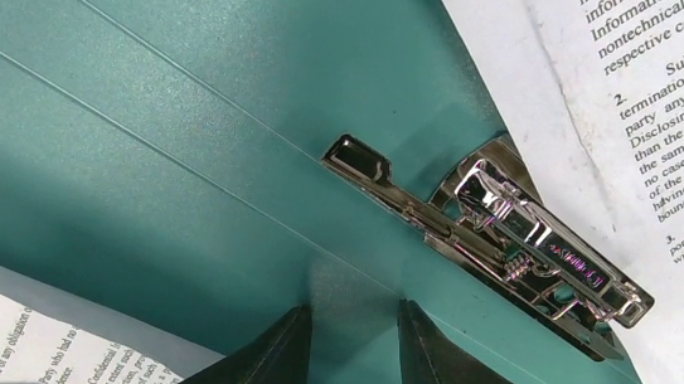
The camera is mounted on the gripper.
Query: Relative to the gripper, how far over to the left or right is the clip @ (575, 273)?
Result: 0.061 m to the right
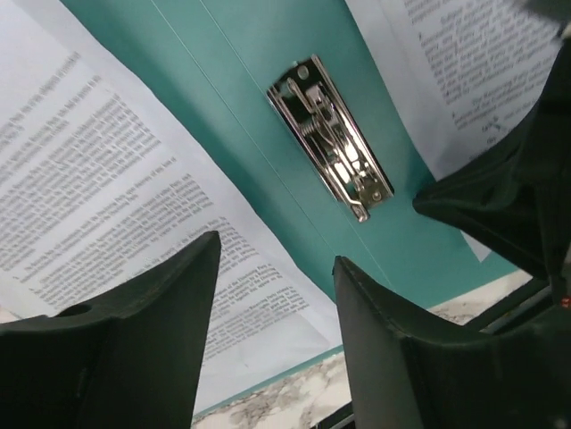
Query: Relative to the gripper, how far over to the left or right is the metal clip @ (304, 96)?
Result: 0.016 m to the right
